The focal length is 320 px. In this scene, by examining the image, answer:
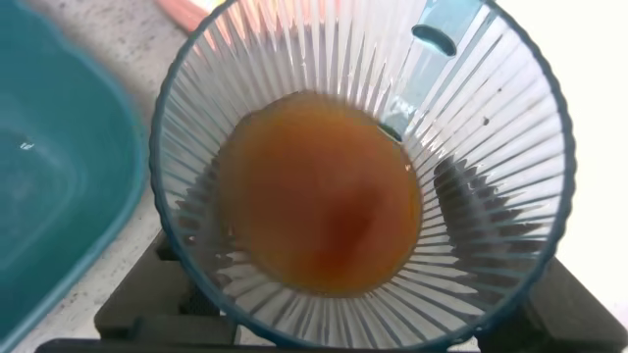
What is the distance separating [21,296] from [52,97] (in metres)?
0.11

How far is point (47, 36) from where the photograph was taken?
15.5 cm

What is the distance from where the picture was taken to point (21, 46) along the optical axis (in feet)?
0.54

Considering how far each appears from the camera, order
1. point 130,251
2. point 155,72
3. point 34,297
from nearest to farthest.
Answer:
point 34,297 → point 130,251 → point 155,72

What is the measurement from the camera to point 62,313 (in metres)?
0.19

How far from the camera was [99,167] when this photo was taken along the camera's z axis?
18.9cm

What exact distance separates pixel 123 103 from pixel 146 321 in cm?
13.2

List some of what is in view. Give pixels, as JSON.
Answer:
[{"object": "cup", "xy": [492, 265]}]

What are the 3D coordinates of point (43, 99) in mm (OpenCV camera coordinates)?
(-156, -47, 183)

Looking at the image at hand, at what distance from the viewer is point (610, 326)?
0.06 metres

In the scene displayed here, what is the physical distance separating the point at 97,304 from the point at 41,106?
0.416 ft

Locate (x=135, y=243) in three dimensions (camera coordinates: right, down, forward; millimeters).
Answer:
(-123, 45, 221)

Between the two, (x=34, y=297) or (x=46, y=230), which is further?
(x=46, y=230)

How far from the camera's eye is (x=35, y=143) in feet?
0.63

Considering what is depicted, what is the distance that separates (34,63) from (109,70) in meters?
0.07

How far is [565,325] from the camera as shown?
2.55 inches

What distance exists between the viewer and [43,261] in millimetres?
175

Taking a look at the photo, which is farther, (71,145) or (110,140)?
(71,145)
